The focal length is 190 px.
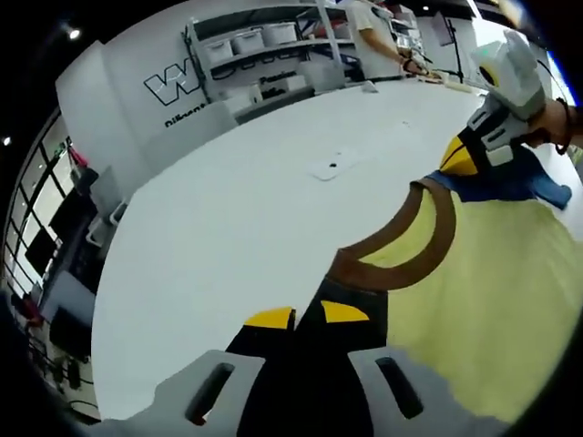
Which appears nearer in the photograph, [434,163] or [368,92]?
[434,163]

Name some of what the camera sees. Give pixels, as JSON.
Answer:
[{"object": "person", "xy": [378, 36]}]

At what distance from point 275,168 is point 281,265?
181mm

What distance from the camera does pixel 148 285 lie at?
18.2 centimetres

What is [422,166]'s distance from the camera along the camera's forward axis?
0.676 ft

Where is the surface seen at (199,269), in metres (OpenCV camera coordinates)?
(-0.103, 0.055, 0.182)

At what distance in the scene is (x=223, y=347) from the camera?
0.379 ft

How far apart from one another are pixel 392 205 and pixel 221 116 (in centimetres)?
83.8

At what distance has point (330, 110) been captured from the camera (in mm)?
507

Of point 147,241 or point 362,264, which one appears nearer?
point 362,264

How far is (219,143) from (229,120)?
27.1 cm

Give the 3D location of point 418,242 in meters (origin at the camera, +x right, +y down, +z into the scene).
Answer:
(0.096, 0.019, 0.129)

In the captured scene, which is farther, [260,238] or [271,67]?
[271,67]

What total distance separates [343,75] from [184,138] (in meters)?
1.965

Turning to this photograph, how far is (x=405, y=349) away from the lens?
0.267 ft

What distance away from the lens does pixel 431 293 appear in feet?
0.323

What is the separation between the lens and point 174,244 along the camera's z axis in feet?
0.751

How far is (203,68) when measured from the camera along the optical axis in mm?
1147
